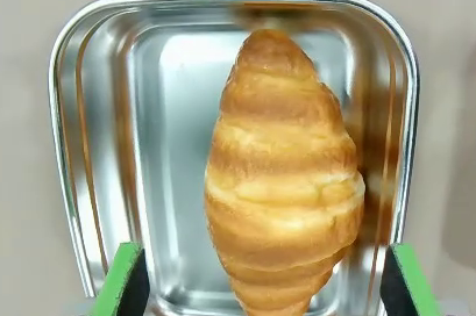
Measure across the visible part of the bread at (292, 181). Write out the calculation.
Actual size ≈ 6.4 cm
Edge pixels: (205, 181), (362, 181)
Size in the image = 362 - 205 = 157 px
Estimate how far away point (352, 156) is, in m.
0.168
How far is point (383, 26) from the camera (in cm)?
12.9
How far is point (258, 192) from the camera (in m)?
0.157
